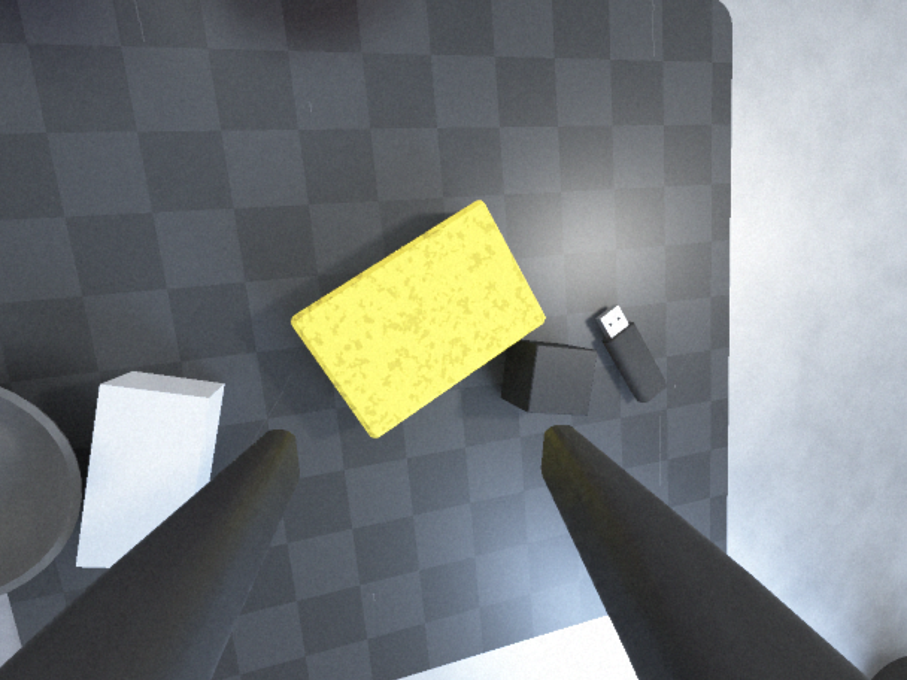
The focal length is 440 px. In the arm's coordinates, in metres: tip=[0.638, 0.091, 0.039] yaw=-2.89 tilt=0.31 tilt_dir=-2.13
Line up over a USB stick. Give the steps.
USB stick: pixel (631, 355)
Where the gripper would land: (382, 396)
Offset right in the image ≈ 0.129 m
Offset up in the image ≈ 0.009 m
Image right, in the arm's axes = (cos(yaw), sin(yaw)) = (cos(-2.89), sin(-2.89)) = (-0.969, -0.249)
Image up, in the arm's axes = (-sin(yaw), cos(yaw)) = (0.249, -0.969)
Move = offset right × image right + offset up × image up = 0.129 × (-0.969, -0.249) + 0.009 × (0.249, -0.969) = (-0.123, -0.041) m
Goal = tip + move = (0.638, 0.091) + (-0.123, -0.041) = (0.515, 0.050) m
Distance to move = √((-0.123)² + (-0.041)²) = 0.130 m
Lined up to begin with (within 0.02 m)? 0.130 ≥ 0.02, so no
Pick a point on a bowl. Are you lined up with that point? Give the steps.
Bowl: pixel (6, 491)
Where the gripper would land: (382, 396)
Offset right in the image ≈ -0.140 m
Offset up in the image ≈ -0.032 m
Image right, in the arm's axes = (cos(yaw), sin(yaw)) = (cos(-2.89), sin(-2.89)) = (-0.969, -0.249)
Image up, in the arm's axes = (-sin(yaw), cos(yaw)) = (0.249, -0.969)
Move = offset right × image right + offset up × image up = -0.140 × (-0.969, -0.249) + (-0.032) × (0.249, -0.969) = (0.128, 0.066) m
Goal = tip + move = (0.638, 0.091) + (0.128, 0.066) = (0.766, 0.157) m
Distance to move = √(0.128² + 0.066²) = 0.144 m
Lined up (within 0.02 m)? 0.144 ≥ 0.02, so no
